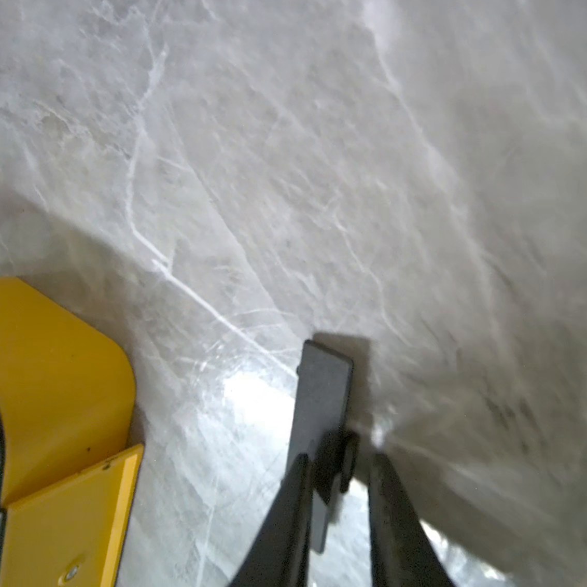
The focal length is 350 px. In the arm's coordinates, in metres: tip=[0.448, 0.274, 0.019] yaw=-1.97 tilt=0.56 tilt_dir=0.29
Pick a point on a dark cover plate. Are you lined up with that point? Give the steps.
Dark cover plate: at (323, 390)
Going straight down, the gripper lands at: (340, 472)
Gap right in the image ≈ -0.006 m
Gap up in the image ≈ 0.019 m
Image right, in the arm's axes = (cos(yaw), sin(yaw)) = (cos(-1.97), sin(-1.97)) = (-0.389, -0.921)
Image up, in the arm's axes = (-sin(yaw), cos(yaw)) = (0.921, -0.389)
Move = gap right × image right + gap up × image up = -0.006 × (-0.389, -0.921) + 0.019 × (0.921, -0.389) = (0.020, -0.002) m
New position = tip + move = (0.448, 0.274) + (0.020, -0.002) = (0.468, 0.272) m
Distance to move = √(0.020² + (-0.002)²) = 0.02010 m
Lined up (within 0.02 m)? 0.02010 ≥ 0.02, so no
